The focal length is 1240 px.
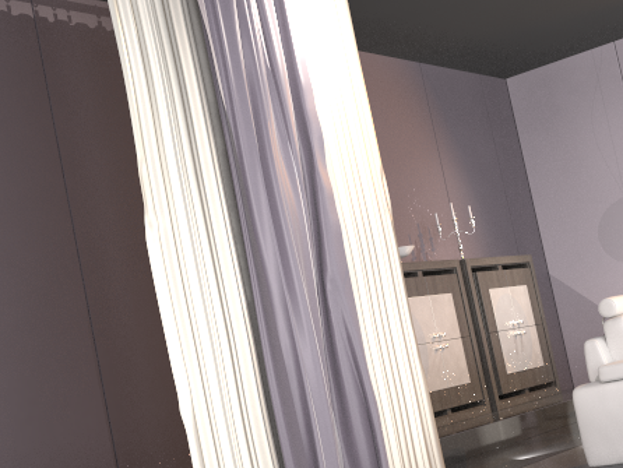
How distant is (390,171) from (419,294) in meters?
1.23

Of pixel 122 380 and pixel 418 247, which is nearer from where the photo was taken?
pixel 122 380

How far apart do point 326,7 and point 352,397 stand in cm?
209

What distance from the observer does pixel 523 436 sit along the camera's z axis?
742cm

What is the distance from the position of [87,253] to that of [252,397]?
150 centimetres

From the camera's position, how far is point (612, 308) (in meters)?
6.33

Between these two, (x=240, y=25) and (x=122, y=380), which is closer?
(x=240, y=25)

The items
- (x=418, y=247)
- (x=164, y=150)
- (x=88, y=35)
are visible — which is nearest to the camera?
(x=164, y=150)

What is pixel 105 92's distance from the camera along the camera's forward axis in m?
6.66

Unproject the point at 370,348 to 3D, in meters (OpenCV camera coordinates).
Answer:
(0.29, 0.56, 6.03)

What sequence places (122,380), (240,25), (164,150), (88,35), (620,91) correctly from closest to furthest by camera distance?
(164,150) < (240,25) < (122,380) < (88,35) < (620,91)

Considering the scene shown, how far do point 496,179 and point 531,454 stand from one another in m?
3.35

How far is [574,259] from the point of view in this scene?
10.5m

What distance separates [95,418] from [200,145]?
1569 millimetres

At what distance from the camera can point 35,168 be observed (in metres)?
6.11

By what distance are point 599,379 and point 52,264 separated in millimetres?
2715

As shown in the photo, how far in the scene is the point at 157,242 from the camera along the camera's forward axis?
16.3 feet

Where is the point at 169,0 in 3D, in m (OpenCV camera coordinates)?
(-0.62, -1.02, 5.42)

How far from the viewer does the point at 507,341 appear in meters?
8.85

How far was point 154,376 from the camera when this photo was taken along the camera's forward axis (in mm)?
6436

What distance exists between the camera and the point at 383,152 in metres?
8.89

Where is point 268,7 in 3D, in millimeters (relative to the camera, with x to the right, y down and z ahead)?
(-197, -1036, 5716)

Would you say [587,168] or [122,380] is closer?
[122,380]
